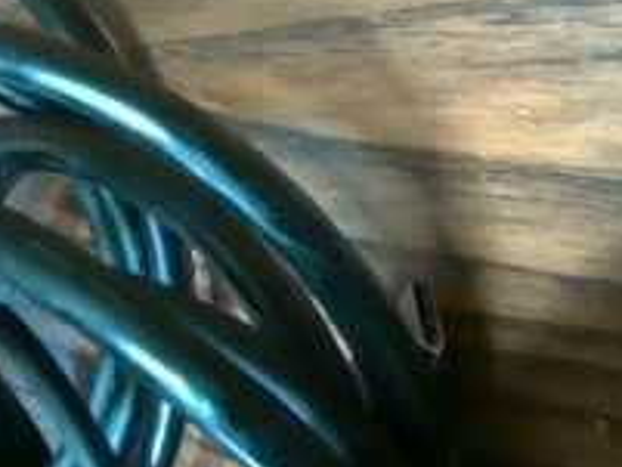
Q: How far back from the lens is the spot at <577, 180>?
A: It's 0.078 meters away.
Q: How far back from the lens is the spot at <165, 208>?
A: It's 0.086 meters away.
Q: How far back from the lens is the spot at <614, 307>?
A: It's 0.081 meters away.
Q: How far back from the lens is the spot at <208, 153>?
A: It's 0.084 meters away.
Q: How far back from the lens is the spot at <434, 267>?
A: It's 0.094 meters away.
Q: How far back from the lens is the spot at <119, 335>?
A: It's 0.080 meters away.
